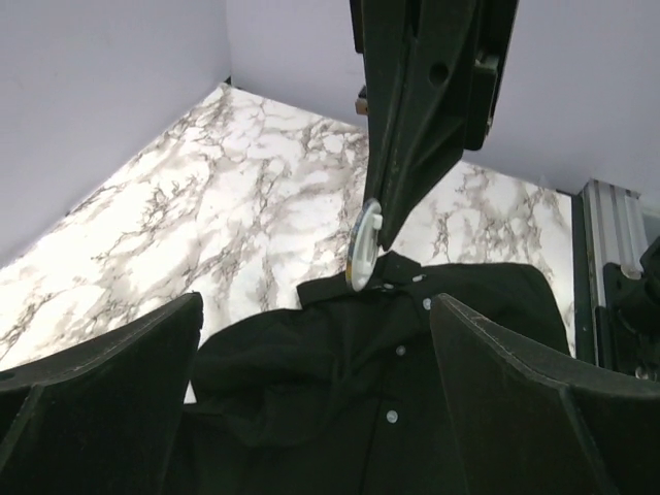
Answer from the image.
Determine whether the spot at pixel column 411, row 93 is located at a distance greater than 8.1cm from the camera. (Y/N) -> Y.
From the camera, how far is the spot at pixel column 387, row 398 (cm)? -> 43.9cm.
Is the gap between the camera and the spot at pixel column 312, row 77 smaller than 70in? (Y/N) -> Y.
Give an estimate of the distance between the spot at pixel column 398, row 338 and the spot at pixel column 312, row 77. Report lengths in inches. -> 23.3in.
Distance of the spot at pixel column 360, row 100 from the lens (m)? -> 0.239m.
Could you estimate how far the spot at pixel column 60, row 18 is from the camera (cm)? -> 45.7cm.
